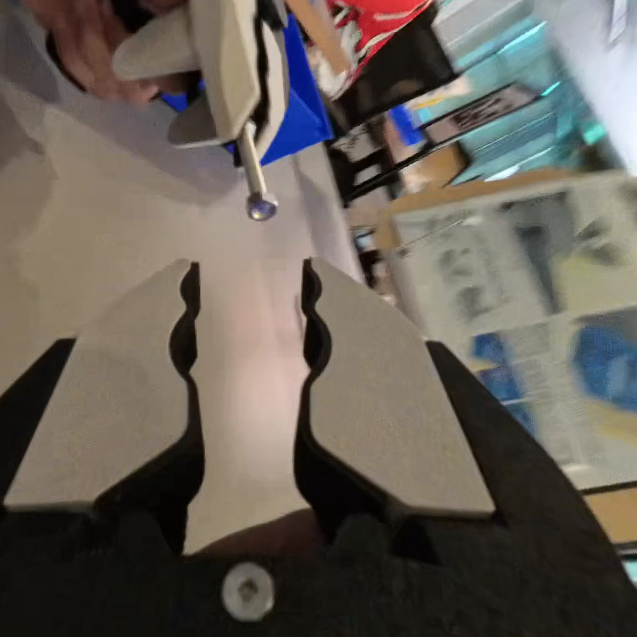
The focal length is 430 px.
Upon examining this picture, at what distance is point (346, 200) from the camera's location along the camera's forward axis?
2.690 meters

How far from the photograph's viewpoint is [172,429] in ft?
0.233

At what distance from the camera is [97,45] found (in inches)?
7.43

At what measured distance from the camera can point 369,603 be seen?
0.052 metres

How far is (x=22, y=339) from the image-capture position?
194 mm

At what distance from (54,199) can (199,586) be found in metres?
0.260

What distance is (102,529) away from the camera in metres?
0.061

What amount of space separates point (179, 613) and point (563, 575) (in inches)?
1.90

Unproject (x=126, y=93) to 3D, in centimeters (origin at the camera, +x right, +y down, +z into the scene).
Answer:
(-10.4, -12.0, 20.8)

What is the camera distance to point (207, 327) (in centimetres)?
33.5

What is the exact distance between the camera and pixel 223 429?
312 mm

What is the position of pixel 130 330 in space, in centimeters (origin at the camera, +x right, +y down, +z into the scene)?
(-4.2, 0.2, 9.0)

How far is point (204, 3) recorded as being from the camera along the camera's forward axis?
14.4 centimetres

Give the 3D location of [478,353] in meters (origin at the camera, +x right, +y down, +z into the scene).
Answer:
(0.140, 0.029, 0.426)
